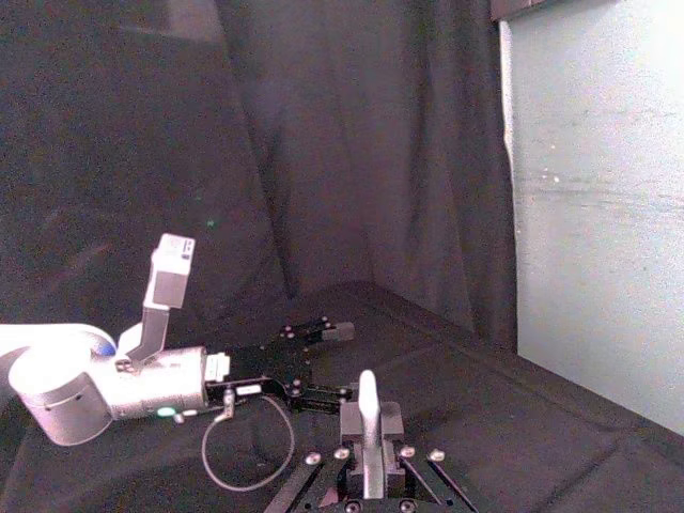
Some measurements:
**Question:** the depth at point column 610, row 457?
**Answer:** 38.7 cm

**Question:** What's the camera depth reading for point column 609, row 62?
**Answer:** 64.7 cm

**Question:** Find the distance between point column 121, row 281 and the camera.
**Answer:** 75.4 cm

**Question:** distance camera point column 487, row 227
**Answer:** 87.3 cm

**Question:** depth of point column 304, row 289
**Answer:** 90.0 cm

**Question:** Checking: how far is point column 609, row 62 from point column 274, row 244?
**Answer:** 64.6 cm

